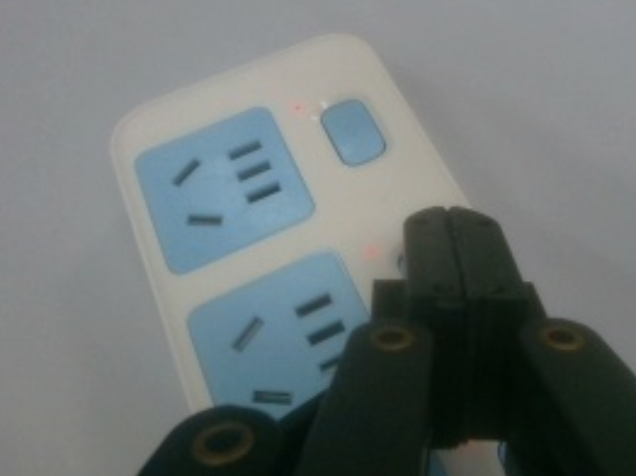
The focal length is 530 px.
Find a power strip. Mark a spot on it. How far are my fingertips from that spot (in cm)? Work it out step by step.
Where the fingertips would meet: pixel (441, 249), depth ≈ 11.2 cm
Power strip: pixel (280, 166), depth ≈ 12.3 cm
Forward = object depth - fingertip depth = 12.3 - 11.2 = 1.1 cm
Right of the fingertips ≈ -3.7 cm
Down from the fingertips ≈ -1.9 cm
Total distance = sqrt(forward^2 + right^2 + down^2) = sqrt(1.1^2 + (-3.7)^2 + (-1.9)^2) = 4.3 cm
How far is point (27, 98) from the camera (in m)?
0.170
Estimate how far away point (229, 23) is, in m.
0.182
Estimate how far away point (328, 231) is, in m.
0.116
